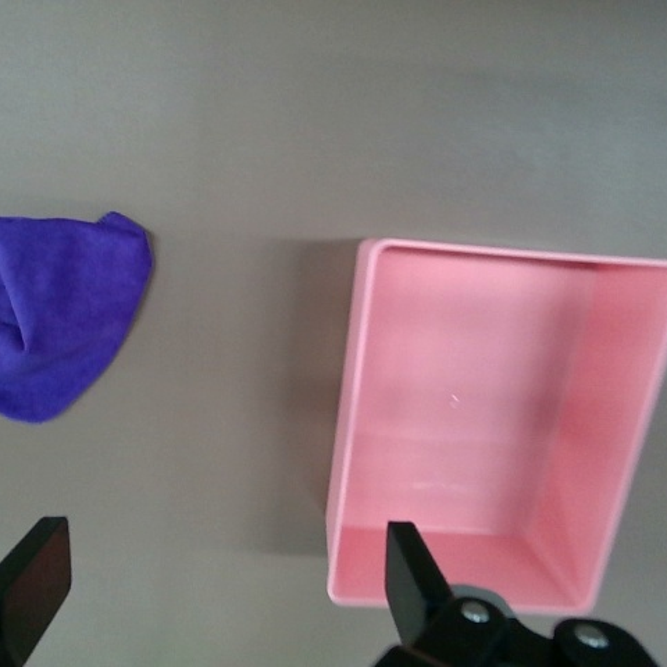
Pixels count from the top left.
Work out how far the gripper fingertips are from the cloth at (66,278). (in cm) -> 35.8 centimeters
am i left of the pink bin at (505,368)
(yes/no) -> yes
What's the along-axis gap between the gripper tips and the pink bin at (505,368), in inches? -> 13.7 inches
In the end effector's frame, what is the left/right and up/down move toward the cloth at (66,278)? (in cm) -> 16.1 centimeters left and 7.4 centimeters up
